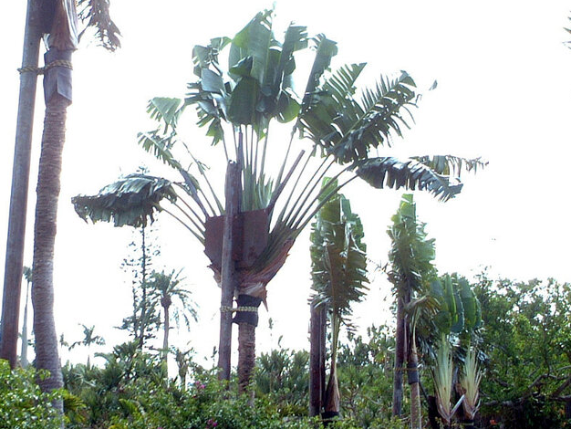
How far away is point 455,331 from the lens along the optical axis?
1874 cm

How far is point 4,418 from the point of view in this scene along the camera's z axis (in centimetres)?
553

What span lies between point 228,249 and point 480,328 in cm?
1306

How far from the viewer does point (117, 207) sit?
39.7 ft

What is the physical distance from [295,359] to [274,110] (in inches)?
433

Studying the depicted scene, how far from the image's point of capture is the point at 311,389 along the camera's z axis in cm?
1182

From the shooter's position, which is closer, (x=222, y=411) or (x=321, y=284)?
(x=222, y=411)

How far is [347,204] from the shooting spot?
562 inches

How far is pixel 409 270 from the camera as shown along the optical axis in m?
15.1

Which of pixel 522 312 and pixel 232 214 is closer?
pixel 232 214

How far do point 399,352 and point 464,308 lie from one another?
5416 mm

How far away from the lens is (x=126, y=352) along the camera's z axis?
2146 cm

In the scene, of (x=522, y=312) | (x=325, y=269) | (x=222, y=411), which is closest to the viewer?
(x=222, y=411)

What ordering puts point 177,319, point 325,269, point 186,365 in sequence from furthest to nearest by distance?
point 177,319, point 325,269, point 186,365

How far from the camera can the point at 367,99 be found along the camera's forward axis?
11.7m

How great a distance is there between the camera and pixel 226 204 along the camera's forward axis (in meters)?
10.8

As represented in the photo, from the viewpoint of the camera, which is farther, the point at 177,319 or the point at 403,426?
the point at 177,319

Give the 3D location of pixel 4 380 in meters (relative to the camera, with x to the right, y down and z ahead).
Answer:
(-2.39, 1.41, 5.80)

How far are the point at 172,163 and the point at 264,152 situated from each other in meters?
2.17

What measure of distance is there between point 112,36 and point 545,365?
17516mm

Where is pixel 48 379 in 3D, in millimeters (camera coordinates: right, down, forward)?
(-2630, 1829, 7584)

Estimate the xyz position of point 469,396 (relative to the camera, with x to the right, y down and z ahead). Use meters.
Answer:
(5.15, 5.09, 19.13)

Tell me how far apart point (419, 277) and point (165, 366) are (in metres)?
6.27
